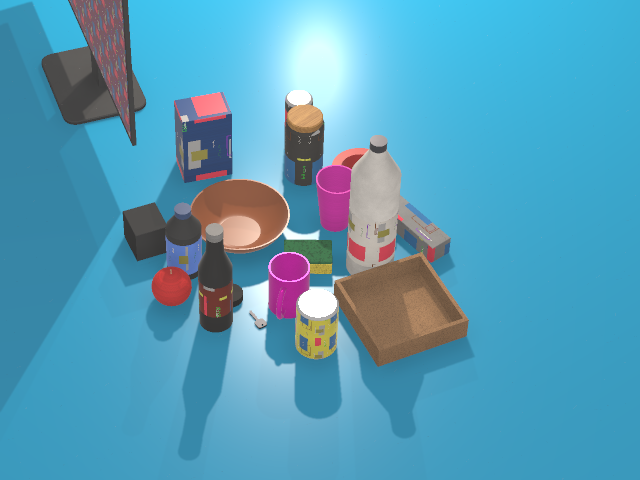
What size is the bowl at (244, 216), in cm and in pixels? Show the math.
Actual span ≈ 17.6 cm
Edges: (195, 216), (289, 216)
Span in the image = 289 − 195 = 94 px
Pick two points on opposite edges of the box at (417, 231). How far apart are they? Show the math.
Actual span ≈ 5.8 cm
Edges: (408, 242), (428, 219)
Span in the image = √((428 − 408)² + (242 − 219)²) = 30 px
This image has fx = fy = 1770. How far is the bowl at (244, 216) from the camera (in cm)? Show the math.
Distance from the camera = focal length × actual span / span in the image = 1770 × 17.6 / 94 = 331.4 cm
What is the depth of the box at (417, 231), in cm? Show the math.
Distance from the camera = focal length × actual span / span in the image = 1770 × 5.8 / 30 = 342.2 cm
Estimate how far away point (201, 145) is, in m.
3.340
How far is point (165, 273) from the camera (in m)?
3.143
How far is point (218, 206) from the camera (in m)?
3.333
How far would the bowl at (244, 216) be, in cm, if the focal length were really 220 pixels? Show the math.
Distance from the camera = focal length × actual span / span in the image = 220 × 17.6 / 94 = 41.2 cm
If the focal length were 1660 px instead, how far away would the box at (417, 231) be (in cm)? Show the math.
Distance from the camera = focal length × actual span / span in the image = 1660 × 5.8 / 30 = 320.9 cm
